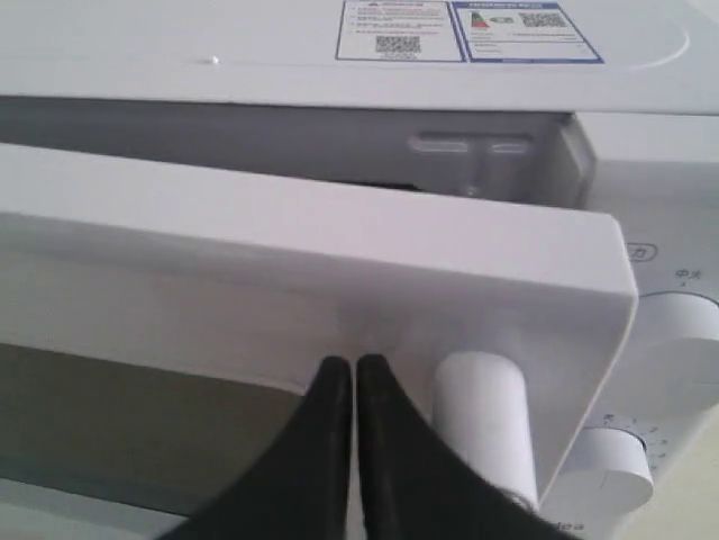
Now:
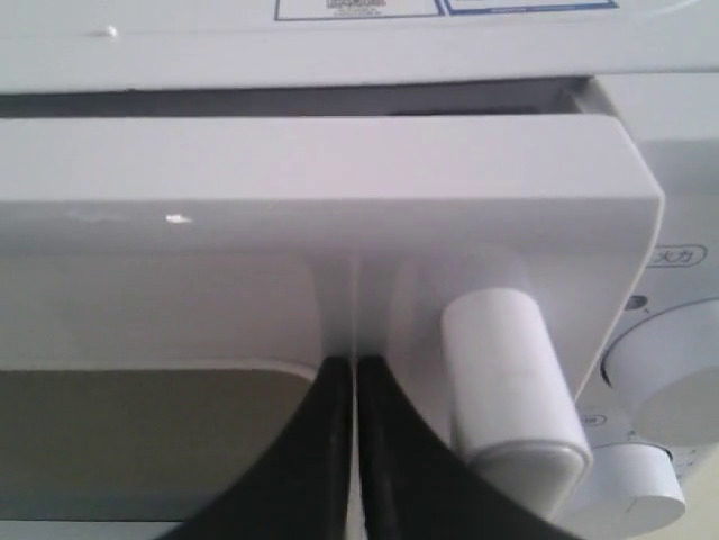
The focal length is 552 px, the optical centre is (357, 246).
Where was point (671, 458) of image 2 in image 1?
[644, 447]
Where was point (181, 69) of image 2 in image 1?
[265, 90]
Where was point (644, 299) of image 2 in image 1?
hidden
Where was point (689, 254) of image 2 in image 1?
[643, 251]
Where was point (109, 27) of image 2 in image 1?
[213, 57]
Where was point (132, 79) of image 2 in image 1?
[229, 95]
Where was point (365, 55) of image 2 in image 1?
[403, 88]
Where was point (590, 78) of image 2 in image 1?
[572, 114]
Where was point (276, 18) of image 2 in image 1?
[337, 57]
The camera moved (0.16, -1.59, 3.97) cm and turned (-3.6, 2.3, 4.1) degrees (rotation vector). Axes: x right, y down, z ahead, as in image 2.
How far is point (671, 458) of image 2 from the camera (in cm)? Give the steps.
In image 1: (644, 447)
Lens distortion: small
Corrected for the turn = (644, 447) rotated by (3.6, -2.3, -4.1) degrees = (623, 386)
Shift in y = 386 - 458 = -72 px
Pixels from centre = 386 - 246 = 140 px
Depth = (focal length · move down - pixels from centre · move ahead) / shift = (552 · (-1.59) - 140 · 3.97) / (-72) = (-877.68 - 555.8) / (-72) = -1433.48 / (-72) = 19.9 cm
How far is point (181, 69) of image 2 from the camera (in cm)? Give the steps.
In image 1: (265, 90)
Lens distortion: small
Corrected for the turn = (265, 90) rotated by (3.6, -2.3, -4.1) degrees = (227, 58)
Shift in x = 227 - 181 = 46 px
Pixels from centre = 227 - 357 = -130 px
Depth = (focal length · move right - pixels from centre · move ahead) / shift = (552 · 0.16 - (-130) · 3.97) / 46 = (88.32 - (-516.1)) / 46 = 604.42 / 46 = 13.1 cm
